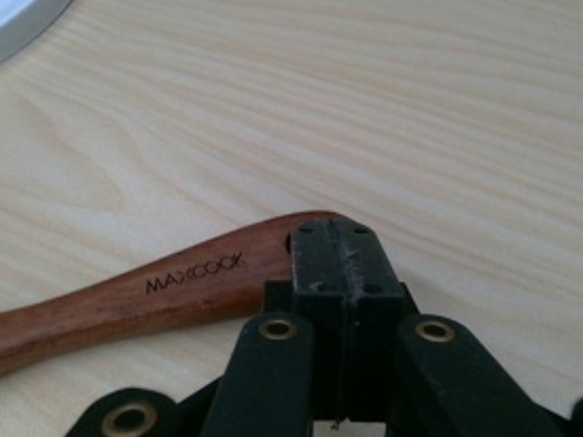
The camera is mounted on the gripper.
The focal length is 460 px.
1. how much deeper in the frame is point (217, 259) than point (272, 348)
approx. 5.5 centimetres
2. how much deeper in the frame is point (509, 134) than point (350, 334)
approx. 8.8 centimetres
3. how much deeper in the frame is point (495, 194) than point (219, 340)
approx. 2.5 centimetres
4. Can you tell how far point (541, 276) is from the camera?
approx. 13.1 centimetres
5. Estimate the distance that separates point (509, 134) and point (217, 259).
approx. 11.1 centimetres
